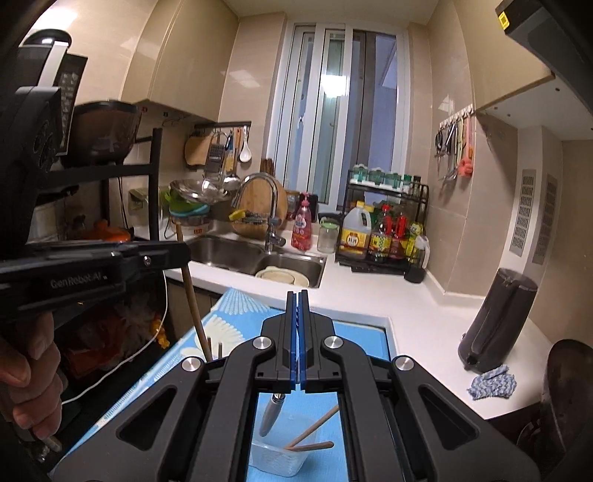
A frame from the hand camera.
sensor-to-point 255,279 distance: 30.4 inches.
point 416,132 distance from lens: 37.6 inches.
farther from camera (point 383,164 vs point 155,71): Point 383,164.
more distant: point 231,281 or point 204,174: Point 204,174.
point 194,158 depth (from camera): 47.2 inches.
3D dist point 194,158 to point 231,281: 34.5 inches.
